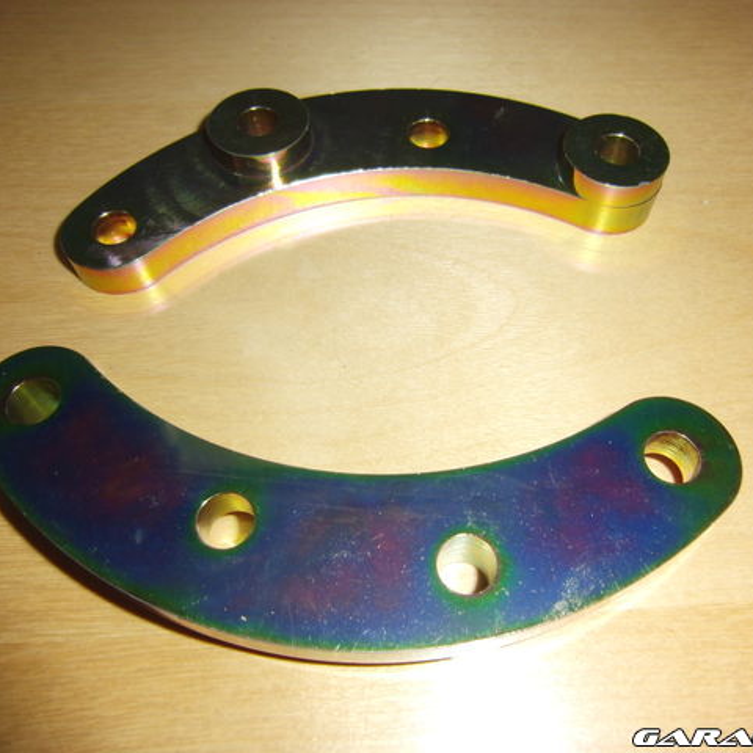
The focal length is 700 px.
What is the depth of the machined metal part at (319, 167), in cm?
19.4
